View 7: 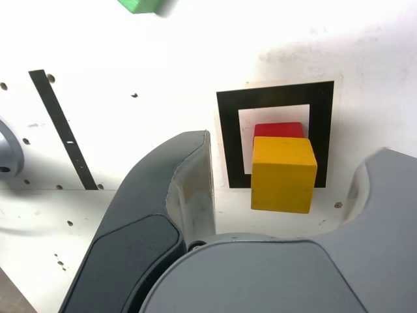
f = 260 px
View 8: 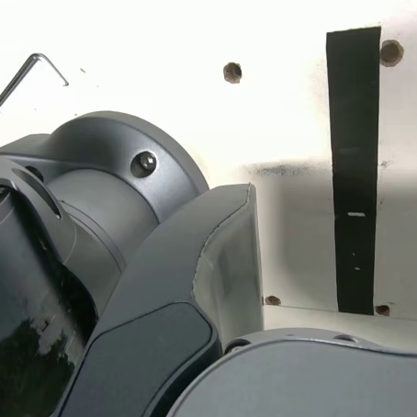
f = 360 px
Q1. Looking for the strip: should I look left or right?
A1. Right

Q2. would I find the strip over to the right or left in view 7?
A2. Left

